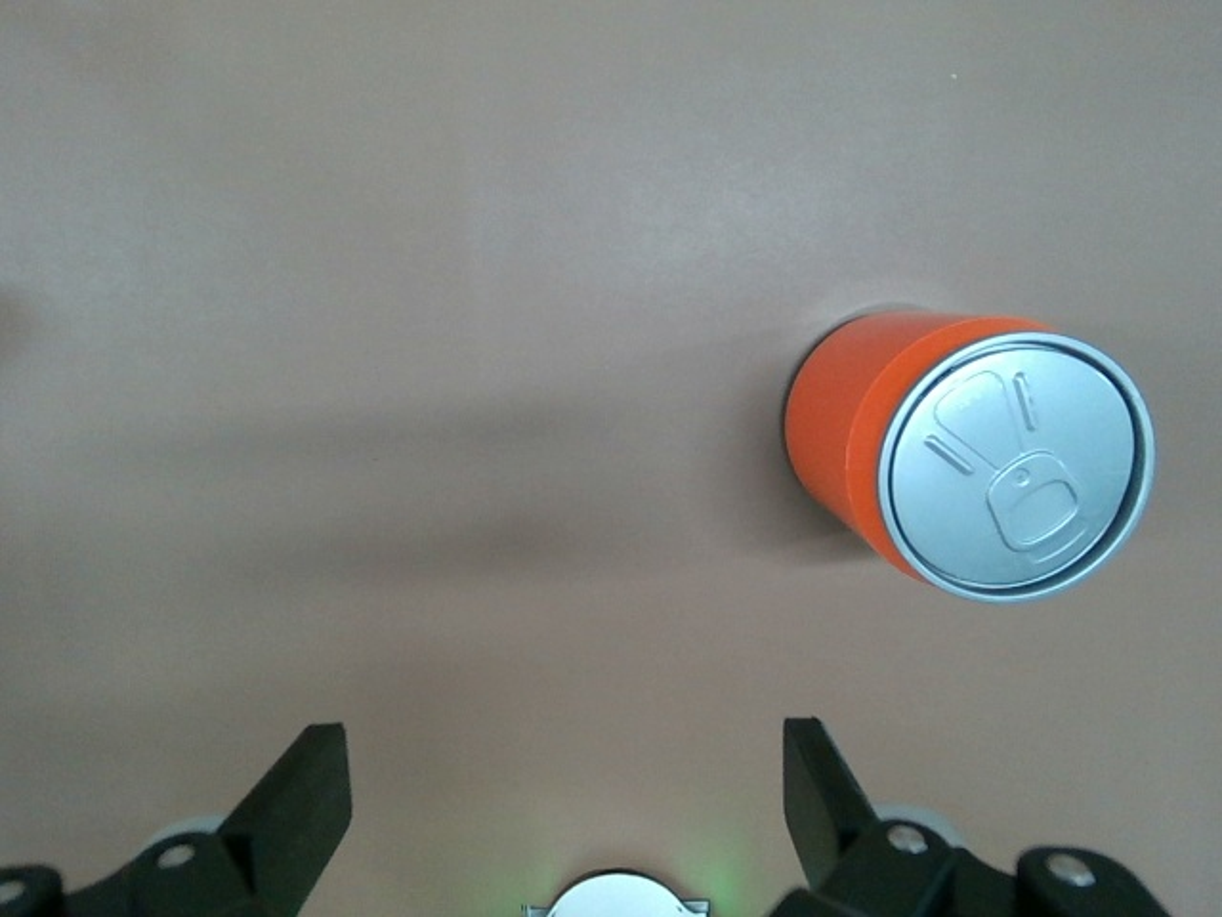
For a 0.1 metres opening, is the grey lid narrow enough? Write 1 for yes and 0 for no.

0

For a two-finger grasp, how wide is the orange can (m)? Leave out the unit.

0.163

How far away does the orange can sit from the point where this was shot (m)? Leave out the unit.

0.432

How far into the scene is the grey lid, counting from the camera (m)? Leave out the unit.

0.434

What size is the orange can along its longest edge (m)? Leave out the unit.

0.246

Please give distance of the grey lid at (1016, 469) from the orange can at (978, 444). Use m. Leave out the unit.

0.028

